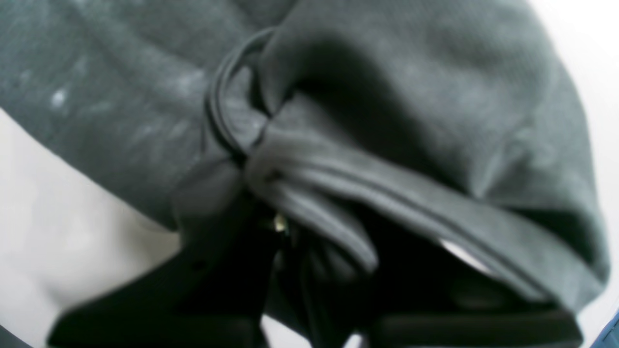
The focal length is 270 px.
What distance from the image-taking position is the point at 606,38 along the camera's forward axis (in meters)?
0.13

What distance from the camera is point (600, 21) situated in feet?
0.41

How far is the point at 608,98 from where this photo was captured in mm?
153

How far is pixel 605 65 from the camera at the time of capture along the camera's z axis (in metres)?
0.14

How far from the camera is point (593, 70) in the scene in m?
0.14

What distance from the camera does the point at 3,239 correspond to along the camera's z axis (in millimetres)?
124

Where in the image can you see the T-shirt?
(121,106)

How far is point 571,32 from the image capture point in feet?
0.41

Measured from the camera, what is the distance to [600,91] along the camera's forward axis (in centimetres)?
14.8
